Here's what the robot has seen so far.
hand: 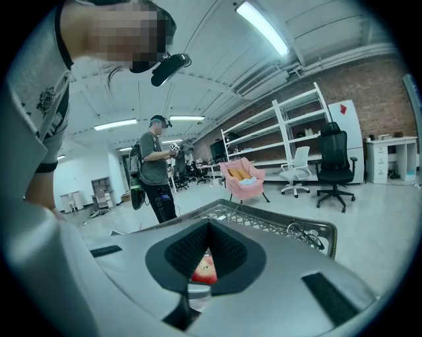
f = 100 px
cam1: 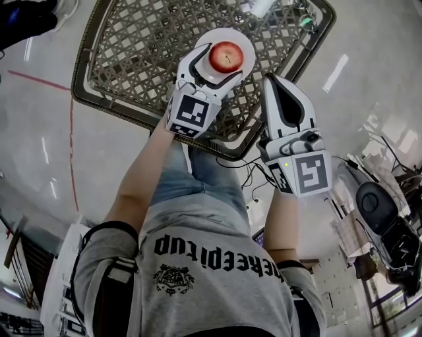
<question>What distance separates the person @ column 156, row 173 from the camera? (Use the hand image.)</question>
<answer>0.85 meters</answer>
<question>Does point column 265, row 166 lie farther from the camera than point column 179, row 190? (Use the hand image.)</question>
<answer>No</answer>
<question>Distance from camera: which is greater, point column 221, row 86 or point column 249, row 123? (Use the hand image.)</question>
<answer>Point column 249, row 123</answer>
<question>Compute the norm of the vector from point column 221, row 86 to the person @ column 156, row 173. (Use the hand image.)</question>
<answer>2.21 meters</answer>
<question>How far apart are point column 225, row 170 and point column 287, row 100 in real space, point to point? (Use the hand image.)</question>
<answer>2.17 meters</answer>
